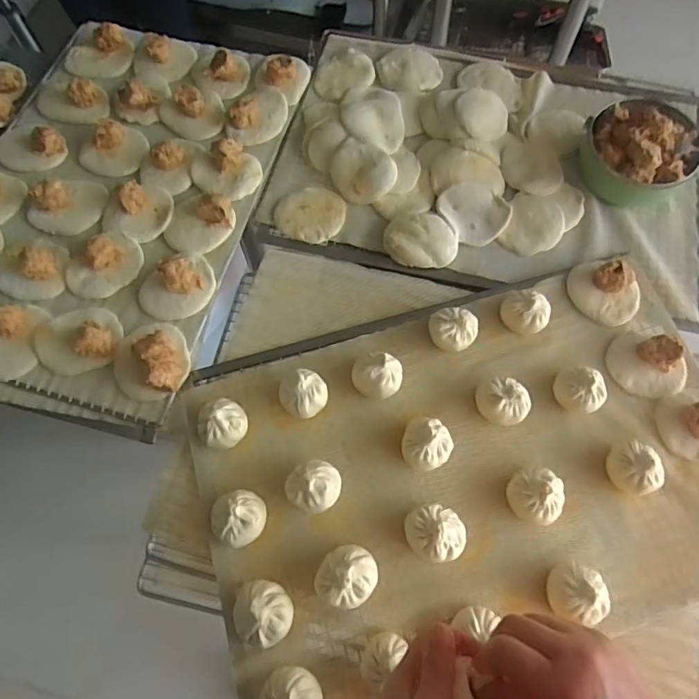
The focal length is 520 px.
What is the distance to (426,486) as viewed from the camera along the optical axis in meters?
0.570

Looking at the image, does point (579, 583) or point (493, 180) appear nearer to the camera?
point (579, 583)

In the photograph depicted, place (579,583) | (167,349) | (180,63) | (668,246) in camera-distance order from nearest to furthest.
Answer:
(579,583)
(167,349)
(668,246)
(180,63)

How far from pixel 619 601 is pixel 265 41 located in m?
1.974

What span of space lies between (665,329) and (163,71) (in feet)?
2.609

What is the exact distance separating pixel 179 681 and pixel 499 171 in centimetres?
175.2

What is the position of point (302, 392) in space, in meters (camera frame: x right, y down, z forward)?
(-0.051, 0.047, 0.569)

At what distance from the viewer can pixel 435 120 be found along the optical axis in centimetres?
75.7

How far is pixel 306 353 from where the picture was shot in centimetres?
63.7

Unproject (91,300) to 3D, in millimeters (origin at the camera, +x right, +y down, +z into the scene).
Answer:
(-322, -62, 653)

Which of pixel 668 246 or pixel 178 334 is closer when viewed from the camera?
pixel 178 334

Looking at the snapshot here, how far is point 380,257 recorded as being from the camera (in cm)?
70.5

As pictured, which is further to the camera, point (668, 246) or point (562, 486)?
point (668, 246)

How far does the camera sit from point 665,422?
23.50 inches

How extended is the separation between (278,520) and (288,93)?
606 millimetres

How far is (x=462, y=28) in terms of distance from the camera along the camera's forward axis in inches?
68.23

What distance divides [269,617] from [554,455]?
341 millimetres

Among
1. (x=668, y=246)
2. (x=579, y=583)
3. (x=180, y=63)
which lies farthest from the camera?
(x=180, y=63)

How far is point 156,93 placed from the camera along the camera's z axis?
0.775m

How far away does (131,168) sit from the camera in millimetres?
730

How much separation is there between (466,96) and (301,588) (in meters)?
0.684

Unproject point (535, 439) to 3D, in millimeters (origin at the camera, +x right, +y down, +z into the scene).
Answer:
(207, 101, 584)

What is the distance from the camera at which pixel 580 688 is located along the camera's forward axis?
29.9 cm
